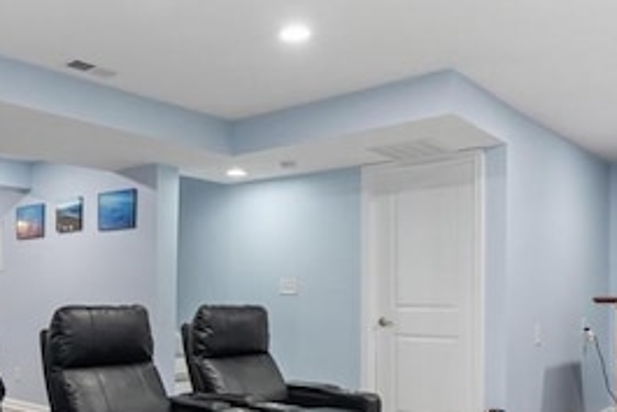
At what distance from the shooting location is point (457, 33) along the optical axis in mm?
3904

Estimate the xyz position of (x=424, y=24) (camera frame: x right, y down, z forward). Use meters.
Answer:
(0.53, -0.87, 3.75)

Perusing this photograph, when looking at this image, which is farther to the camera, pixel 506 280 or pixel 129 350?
pixel 506 280

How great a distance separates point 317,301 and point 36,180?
3158mm

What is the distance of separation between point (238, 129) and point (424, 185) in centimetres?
147

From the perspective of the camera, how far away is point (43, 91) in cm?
401

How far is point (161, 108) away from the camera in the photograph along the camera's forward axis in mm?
4868

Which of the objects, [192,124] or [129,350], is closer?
[129,350]

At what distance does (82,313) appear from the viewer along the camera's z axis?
3303 millimetres

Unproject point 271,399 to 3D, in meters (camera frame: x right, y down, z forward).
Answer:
(-0.23, 1.15, 4.07)

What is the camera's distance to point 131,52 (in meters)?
3.86

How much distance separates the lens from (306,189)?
6385 mm

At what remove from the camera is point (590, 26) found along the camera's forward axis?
393 centimetres

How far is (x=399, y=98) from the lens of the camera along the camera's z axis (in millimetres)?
4607

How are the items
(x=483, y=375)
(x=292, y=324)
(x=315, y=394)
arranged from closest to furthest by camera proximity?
1. (x=315, y=394)
2. (x=483, y=375)
3. (x=292, y=324)

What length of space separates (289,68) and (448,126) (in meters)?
1.11

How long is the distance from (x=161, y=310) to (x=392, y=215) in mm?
1981

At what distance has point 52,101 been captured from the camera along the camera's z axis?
13.3 ft

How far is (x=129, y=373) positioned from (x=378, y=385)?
275 cm

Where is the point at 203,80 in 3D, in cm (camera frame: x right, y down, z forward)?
(-67, -78, 442)

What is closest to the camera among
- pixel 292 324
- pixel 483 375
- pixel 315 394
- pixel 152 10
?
pixel 152 10

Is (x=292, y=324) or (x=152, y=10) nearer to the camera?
(x=152, y=10)

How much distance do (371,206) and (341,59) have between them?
192 cm
